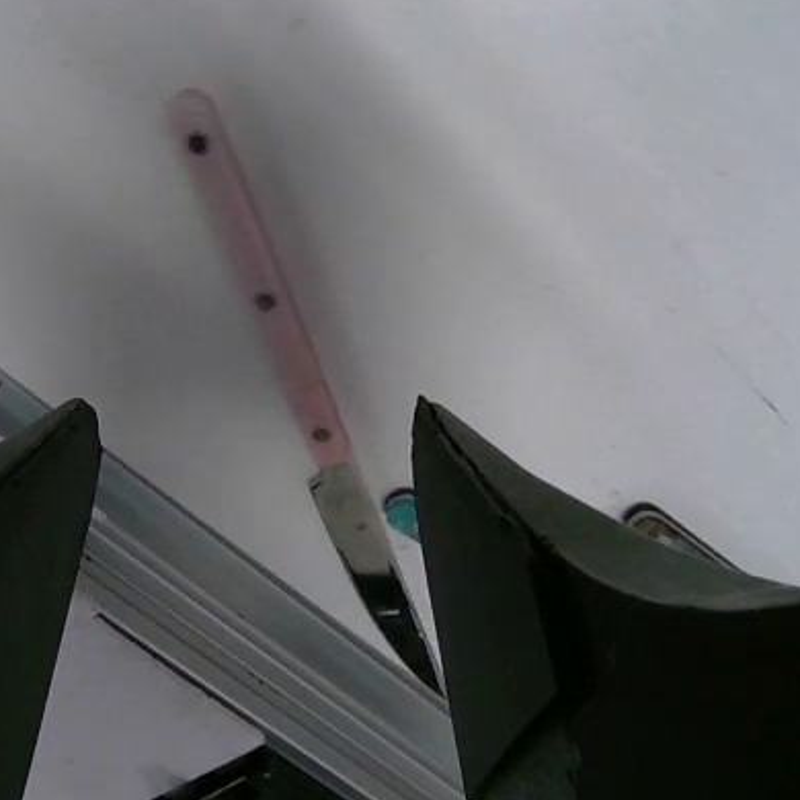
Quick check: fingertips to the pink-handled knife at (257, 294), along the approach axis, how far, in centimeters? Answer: 6.6 centimeters
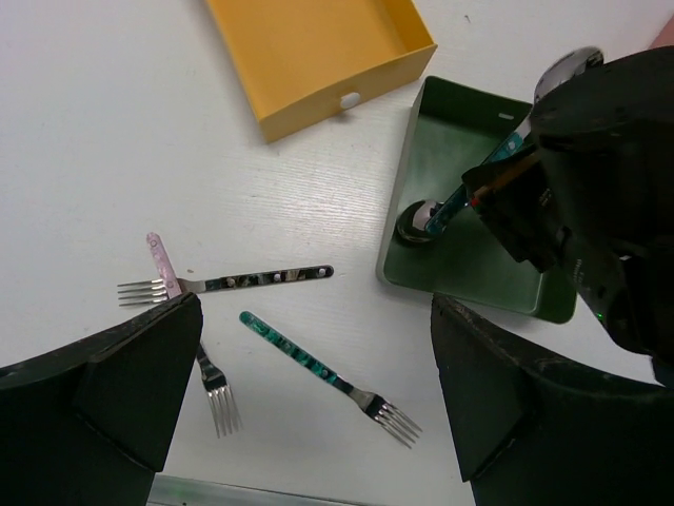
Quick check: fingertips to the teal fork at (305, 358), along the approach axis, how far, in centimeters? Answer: 10.4 centimeters
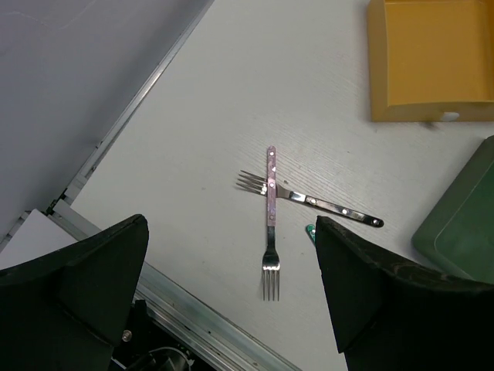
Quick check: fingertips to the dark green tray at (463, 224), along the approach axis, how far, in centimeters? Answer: 14.9 centimeters
